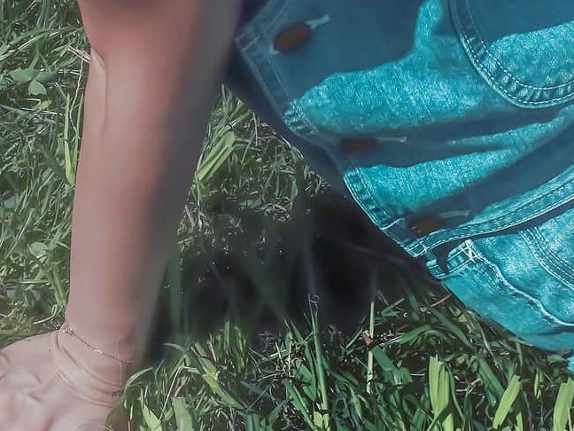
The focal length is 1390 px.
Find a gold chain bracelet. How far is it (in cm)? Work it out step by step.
Location: (93, 348)
Endpoints: (60, 326), (129, 364)
Span in pixels = √((129 - 60)² + (364 - 326)²) = 79 px
Physical span ≈ 5.0 cm
Depth = focal length · physical span / span in pixels = 1390 · 5.0 / 79 = 88.0 cm
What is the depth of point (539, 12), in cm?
78.7
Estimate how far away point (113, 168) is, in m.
0.76
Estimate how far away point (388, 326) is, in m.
0.96
